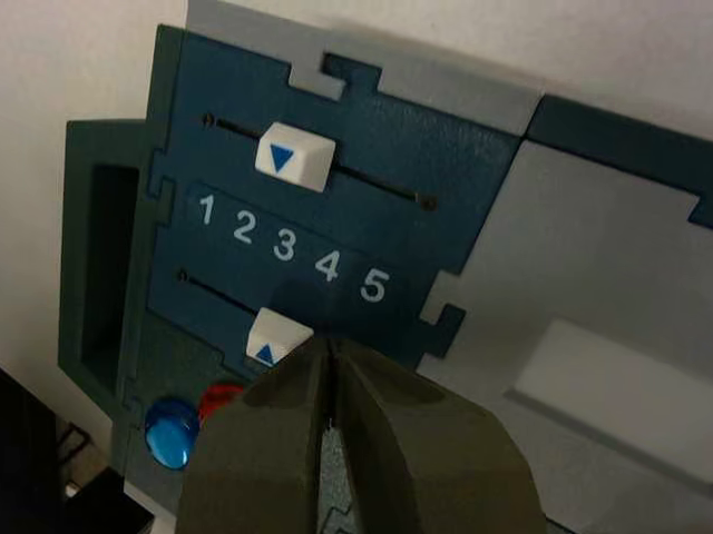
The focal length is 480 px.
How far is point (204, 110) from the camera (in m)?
0.145
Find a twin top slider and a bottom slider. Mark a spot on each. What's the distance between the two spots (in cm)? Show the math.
Twin top slider: at (293, 160), depth ≈ 12.0 cm
Bottom slider: at (279, 338), depth ≈ 14.5 cm
Gap across the image ≈ 4.9 cm
Depth gap = 14.5 − 12.0 = 2.5 cm
Distance = √(gap across the image² + depth gap²) = √(4.9² + 2.5²) = 5.5 cm
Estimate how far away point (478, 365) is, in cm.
13.1
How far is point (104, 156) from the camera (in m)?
0.170
